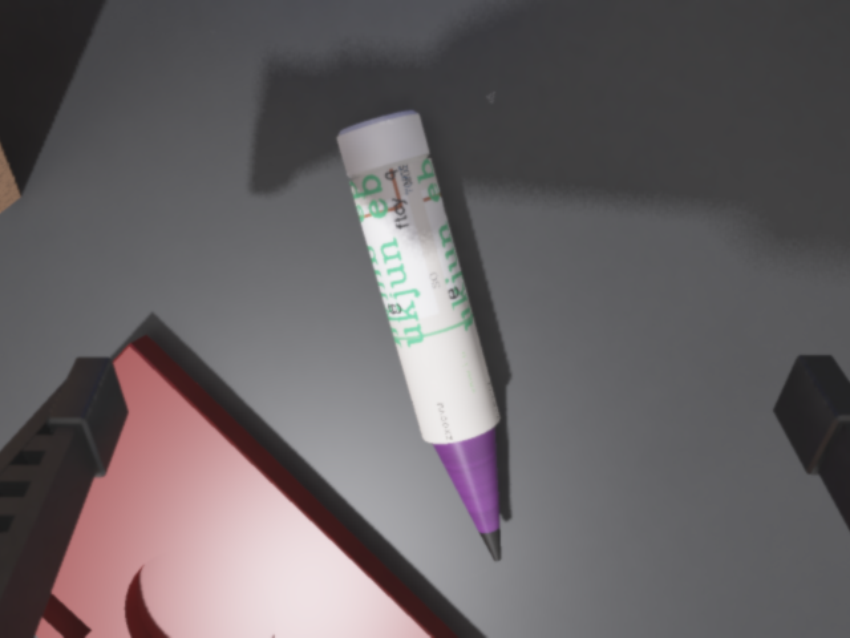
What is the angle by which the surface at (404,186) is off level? roughly 19 deg
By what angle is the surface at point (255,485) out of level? roughly 0 deg
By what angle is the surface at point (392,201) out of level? roughly 1 deg
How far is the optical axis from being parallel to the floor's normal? roughly 13 deg
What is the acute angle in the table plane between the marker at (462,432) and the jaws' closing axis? roughly 74 deg
